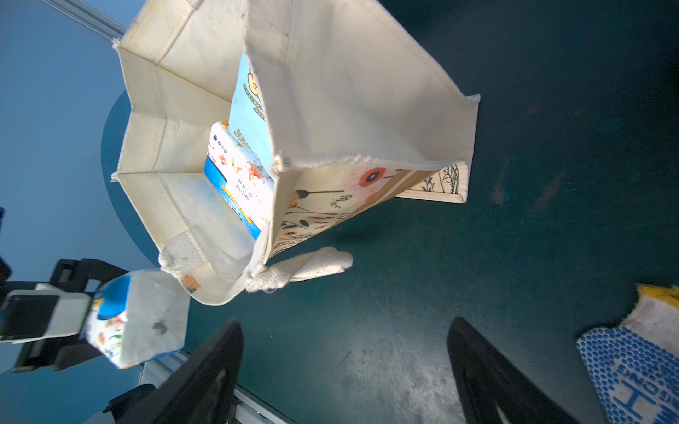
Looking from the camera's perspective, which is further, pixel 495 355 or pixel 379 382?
pixel 379 382

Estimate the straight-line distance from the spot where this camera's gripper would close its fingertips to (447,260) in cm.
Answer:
25.3

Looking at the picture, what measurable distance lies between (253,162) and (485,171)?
289 mm

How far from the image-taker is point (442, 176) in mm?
327

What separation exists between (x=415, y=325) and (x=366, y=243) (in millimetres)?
122

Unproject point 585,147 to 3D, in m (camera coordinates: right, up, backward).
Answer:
(0.267, 0.056, -0.256)

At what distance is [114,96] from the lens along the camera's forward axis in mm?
632

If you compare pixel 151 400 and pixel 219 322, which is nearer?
pixel 151 400

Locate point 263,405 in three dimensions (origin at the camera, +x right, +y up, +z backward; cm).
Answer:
(-12.9, -32.7, -41.3)

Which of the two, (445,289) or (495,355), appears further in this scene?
(445,289)

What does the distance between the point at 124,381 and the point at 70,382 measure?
107mm

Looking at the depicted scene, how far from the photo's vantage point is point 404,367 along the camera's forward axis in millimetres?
307

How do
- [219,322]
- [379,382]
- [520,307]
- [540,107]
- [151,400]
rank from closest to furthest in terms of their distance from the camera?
[151,400] → [520,307] → [540,107] → [379,382] → [219,322]

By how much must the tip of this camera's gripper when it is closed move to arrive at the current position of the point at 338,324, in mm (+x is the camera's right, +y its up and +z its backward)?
(1, -123, -272)

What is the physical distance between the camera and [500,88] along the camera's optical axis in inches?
12.26

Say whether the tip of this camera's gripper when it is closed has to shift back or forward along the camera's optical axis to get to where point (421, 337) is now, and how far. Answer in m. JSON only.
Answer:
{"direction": "forward", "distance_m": 0.209}

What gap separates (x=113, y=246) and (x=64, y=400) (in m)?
0.322

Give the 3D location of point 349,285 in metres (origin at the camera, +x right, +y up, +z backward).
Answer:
(0.017, -0.119, -0.371)

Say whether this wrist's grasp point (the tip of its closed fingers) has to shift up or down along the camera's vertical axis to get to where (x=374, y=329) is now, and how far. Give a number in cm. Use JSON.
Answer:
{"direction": "down", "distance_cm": 11.6}

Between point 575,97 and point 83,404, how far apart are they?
1.071 m

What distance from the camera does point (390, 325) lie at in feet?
1.071

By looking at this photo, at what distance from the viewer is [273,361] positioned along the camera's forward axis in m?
0.417

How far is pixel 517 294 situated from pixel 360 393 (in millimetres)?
236

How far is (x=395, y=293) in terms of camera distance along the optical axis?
331 mm

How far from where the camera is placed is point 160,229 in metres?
0.292

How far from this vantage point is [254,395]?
429 mm

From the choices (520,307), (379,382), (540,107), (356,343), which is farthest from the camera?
(356,343)
